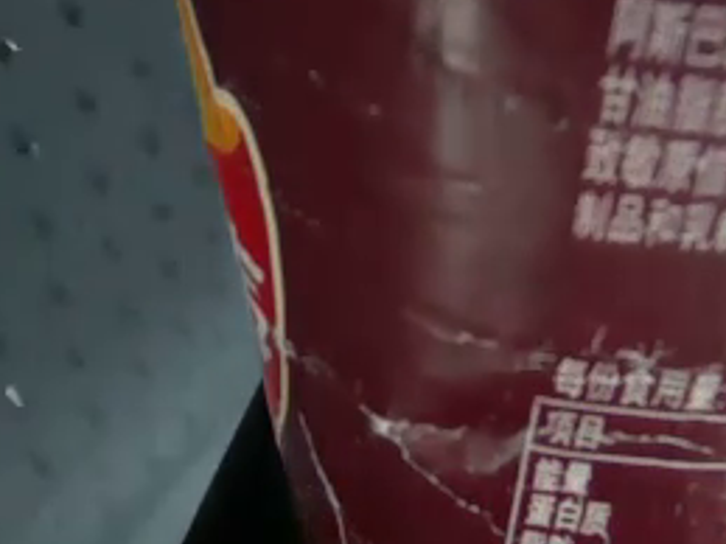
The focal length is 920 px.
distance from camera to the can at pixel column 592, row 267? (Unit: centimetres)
4.9

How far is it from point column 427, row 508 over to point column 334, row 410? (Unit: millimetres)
9

